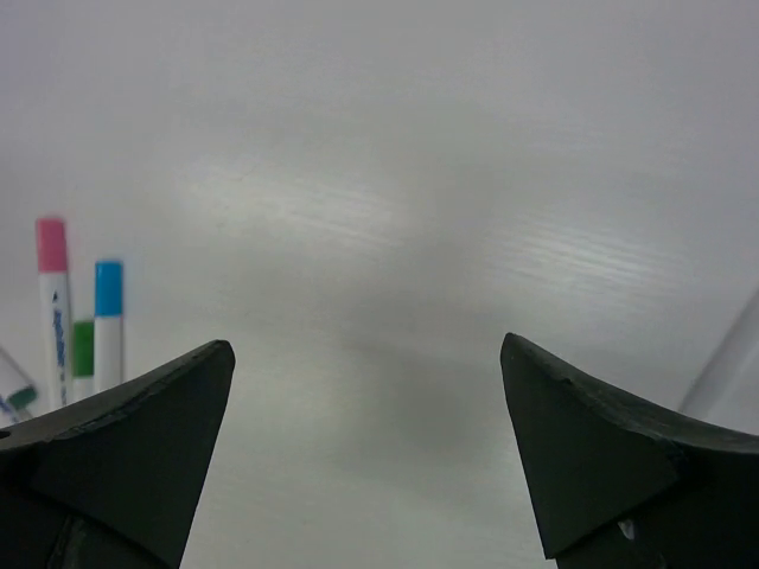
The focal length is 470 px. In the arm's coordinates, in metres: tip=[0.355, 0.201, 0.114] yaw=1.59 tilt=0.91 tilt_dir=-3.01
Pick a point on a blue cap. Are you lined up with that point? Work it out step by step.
Blue cap: at (109, 272)
Where the gripper would land if lowered straight down: (397, 331)
Gap right in the picture ≈ -0.155 m
Gap up in the picture ≈ 0.032 m
Picture right, in the arm's axes = (cos(yaw), sin(yaw)) = (cos(1.59), sin(1.59)) = (-0.019, 1.000)
Picture up, in the arm's axes = (-sin(yaw), cos(yaw)) = (-1.000, -0.019)
Move = gap right × picture right + gap up × picture up = -0.155 × (-0.019, 1.000) + 0.032 × (-1.000, -0.019) = (-0.029, -0.156) m
Goal = tip + move = (0.355, 0.201) + (-0.029, -0.156) = (0.326, 0.045) m
Distance to move = √((-0.029)² + (-0.156)²) = 0.159 m
Lined up (within 0.02 m)? 0.159 ≥ 0.02, so no
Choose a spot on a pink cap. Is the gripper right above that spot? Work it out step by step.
Pink cap: at (51, 228)
Where the gripper would land if lowered straight down: (397, 331)
Gap right in the picture ≈ -0.189 m
Gap up in the picture ≈ 0.057 m
Picture right, in the arm's axes = (cos(yaw), sin(yaw)) = (cos(1.59), sin(1.59)) = (-0.019, 1.000)
Picture up, in the arm's axes = (-sin(yaw), cos(yaw)) = (-1.000, -0.019)
Move = gap right × picture right + gap up × picture up = -0.189 × (-0.019, 1.000) + 0.057 × (-1.000, -0.019) = (-0.053, -0.190) m
Goal = tip + move = (0.355, 0.201) + (-0.053, -0.190) = (0.302, 0.011) m
Distance to move = √((-0.053)² + (-0.190)²) = 0.197 m
Lined up (within 0.02 m)? 0.197 ≥ 0.02, so no
